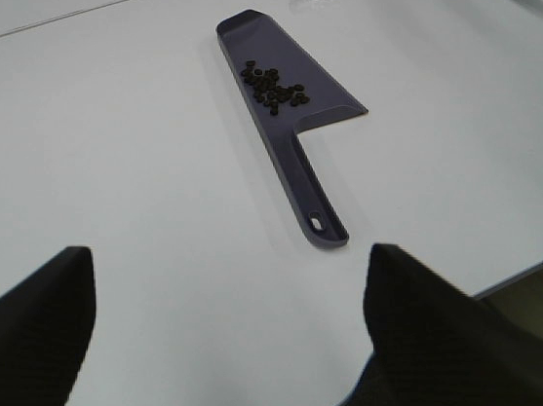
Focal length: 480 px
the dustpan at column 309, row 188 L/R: right
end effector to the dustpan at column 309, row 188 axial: 12.0 in
